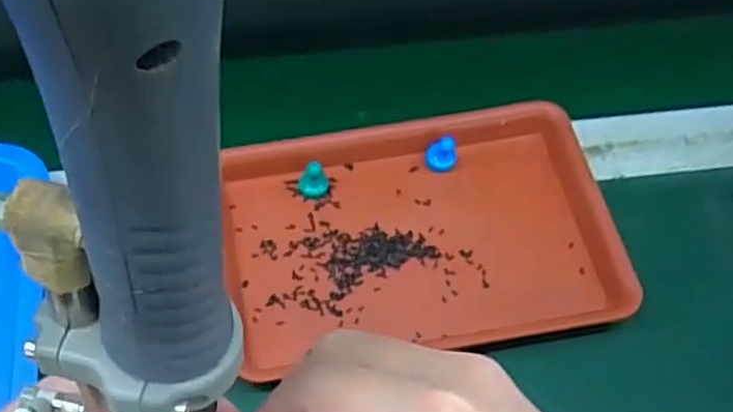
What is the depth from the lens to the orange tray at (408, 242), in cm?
45.2
